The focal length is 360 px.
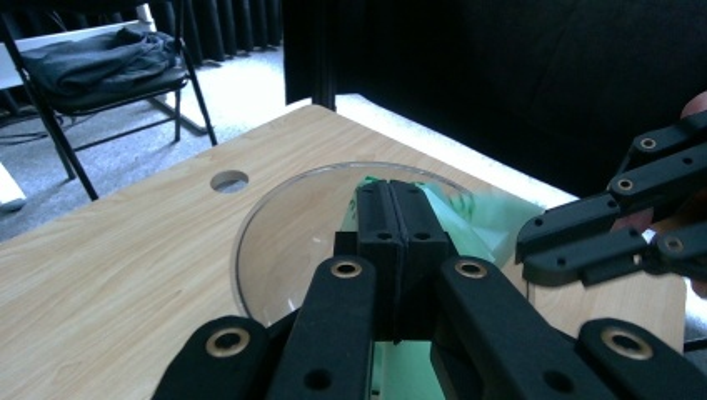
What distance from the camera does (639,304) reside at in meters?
0.382

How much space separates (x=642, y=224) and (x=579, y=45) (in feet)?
3.650

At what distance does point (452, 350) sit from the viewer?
0.245 feet

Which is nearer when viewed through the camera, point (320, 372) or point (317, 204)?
point (320, 372)

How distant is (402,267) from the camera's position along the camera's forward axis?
0.271ft

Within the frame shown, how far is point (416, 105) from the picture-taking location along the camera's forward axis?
149.6 centimetres

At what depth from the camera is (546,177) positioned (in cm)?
127.7

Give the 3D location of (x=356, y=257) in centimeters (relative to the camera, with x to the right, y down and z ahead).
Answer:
(0.1, 1.2, 7.8)

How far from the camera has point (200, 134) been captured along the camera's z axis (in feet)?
5.352

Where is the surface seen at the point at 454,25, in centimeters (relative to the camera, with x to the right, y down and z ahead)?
(34.7, -60.1, 123.8)

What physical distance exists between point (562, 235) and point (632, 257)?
0.026 m

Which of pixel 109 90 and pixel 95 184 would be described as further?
pixel 95 184

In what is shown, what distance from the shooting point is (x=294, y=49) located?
4.798 ft

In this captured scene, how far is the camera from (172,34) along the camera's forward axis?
176.4 centimetres

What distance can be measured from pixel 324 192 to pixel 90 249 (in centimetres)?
29.2

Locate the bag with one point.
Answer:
[487, 219]

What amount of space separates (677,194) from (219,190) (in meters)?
0.450

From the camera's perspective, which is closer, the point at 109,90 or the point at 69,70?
the point at 69,70
